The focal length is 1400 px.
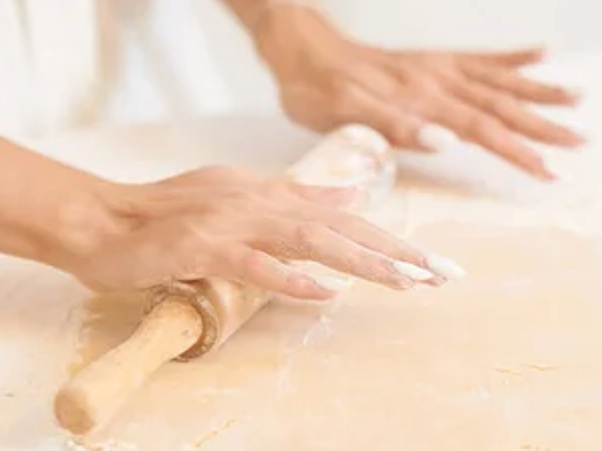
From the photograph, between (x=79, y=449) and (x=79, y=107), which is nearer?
(x=79, y=449)

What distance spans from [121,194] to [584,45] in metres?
1.67

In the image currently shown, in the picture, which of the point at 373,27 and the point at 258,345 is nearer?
the point at 258,345

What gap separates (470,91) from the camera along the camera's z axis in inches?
48.6

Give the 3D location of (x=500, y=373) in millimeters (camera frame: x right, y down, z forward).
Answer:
(125, 93, 880)

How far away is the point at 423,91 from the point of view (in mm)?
1229

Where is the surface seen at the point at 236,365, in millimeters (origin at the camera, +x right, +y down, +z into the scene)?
(-41, 90, 901)

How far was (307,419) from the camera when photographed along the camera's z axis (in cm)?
83

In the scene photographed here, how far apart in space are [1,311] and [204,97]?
2.00ft

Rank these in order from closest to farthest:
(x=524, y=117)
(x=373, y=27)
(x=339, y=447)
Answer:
(x=339, y=447) < (x=524, y=117) < (x=373, y=27)

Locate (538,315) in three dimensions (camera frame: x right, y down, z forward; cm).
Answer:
(16, 6, 96)

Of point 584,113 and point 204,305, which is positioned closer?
point 204,305

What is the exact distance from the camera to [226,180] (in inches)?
37.6

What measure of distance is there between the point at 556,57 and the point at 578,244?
0.41 meters

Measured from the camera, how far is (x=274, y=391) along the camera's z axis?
867mm

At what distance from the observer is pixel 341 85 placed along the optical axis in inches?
48.8

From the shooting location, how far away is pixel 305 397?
2.82 feet

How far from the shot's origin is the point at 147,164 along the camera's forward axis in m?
1.24

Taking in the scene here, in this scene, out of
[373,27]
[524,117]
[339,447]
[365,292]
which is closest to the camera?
[339,447]

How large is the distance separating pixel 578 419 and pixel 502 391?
0.18 feet

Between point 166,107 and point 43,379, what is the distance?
0.68 metres

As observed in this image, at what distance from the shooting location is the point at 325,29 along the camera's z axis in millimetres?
1305

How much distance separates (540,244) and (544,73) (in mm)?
376
